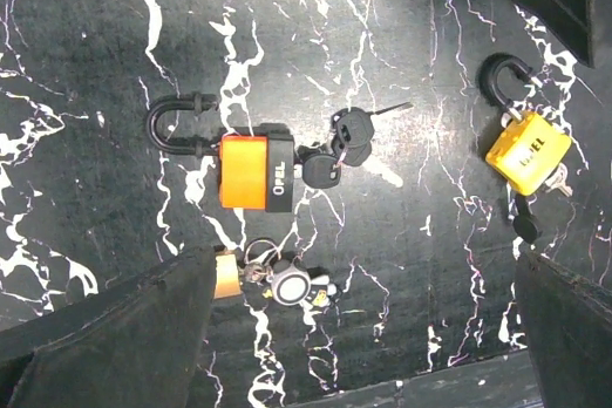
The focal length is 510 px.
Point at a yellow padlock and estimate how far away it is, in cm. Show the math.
Location: (530, 149)
Edges: (507, 180), (549, 123)
Apparent size = sqrt((549 - 507)^2 + (180 - 123)^2) = 71 px
Real size ≈ 4.6 cm
Distance from the camera = focal length * real size / apparent size = 510 * 4.6 / 71 = 33.0 cm
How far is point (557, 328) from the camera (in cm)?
11.7
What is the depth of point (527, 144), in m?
0.33
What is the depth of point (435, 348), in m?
0.41
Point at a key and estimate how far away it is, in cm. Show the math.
Location: (323, 171)
Edges: (321, 151), (321, 189)
Apparent size = 189 - 151 = 38 px
Real size ≈ 2.3 cm
Distance from the camera = focal length * real size / apparent size = 510 * 2.3 / 38 = 30.9 cm
